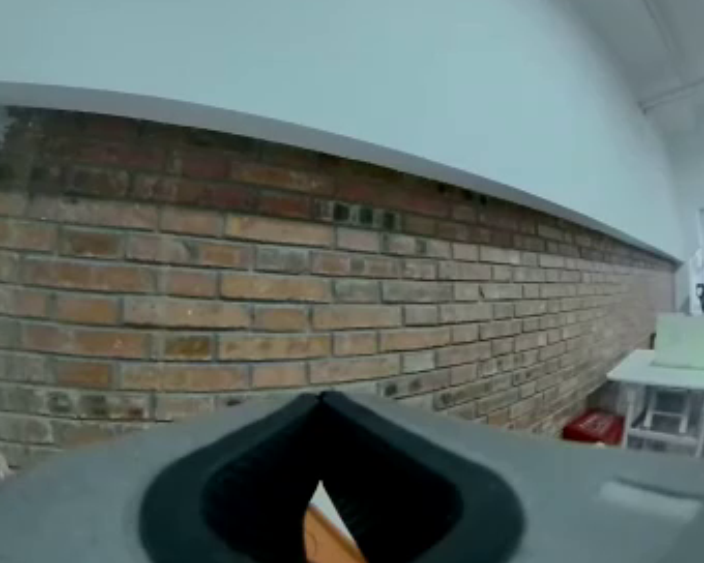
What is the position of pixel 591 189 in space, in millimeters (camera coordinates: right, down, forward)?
(1036, -368, 1147)

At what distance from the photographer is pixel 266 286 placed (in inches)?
23.81

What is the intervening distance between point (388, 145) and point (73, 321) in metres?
0.670

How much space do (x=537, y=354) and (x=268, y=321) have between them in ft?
3.357

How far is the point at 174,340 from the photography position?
0.516 meters

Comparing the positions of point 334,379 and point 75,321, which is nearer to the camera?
point 75,321

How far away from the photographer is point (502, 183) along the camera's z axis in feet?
2.547

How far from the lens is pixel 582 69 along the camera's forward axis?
130.8cm

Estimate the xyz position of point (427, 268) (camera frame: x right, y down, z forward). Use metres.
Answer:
(0.199, -0.034, 0.818)

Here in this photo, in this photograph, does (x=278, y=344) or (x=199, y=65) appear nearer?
(x=199, y=65)

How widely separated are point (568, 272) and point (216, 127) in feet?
4.787

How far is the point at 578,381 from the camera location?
1340 millimetres

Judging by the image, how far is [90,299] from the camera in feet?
1.440

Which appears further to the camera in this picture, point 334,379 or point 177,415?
point 334,379

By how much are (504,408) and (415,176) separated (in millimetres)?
821

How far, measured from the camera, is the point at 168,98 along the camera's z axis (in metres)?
0.374

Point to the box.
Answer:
(334, 559)

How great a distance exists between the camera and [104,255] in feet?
1.481
